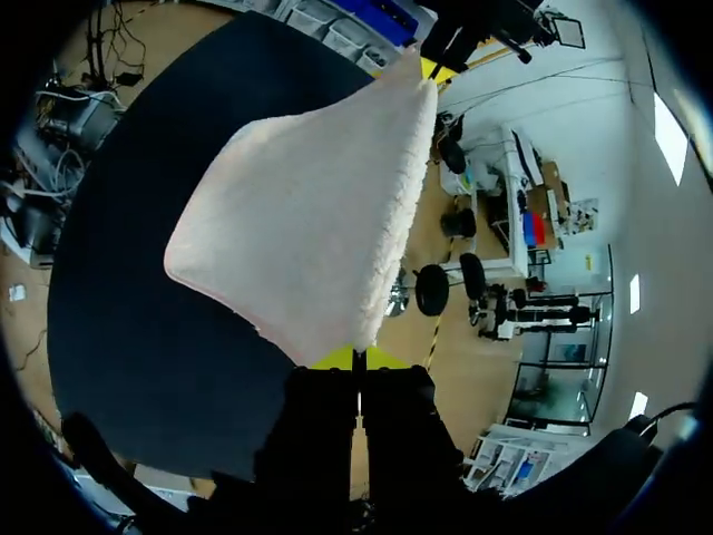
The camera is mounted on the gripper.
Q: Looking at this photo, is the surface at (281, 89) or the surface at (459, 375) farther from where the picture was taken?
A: the surface at (459, 375)
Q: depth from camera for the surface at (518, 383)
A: 355.1 cm
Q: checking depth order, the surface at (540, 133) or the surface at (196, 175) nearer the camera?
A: the surface at (196, 175)
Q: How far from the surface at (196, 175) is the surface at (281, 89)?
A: 28.6 cm
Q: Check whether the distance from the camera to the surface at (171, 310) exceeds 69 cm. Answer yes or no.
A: no
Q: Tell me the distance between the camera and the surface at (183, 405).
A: 26.3 cm
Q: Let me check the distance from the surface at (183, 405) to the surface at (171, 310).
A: 17.2 cm
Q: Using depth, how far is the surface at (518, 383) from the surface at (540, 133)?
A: 447.0 cm
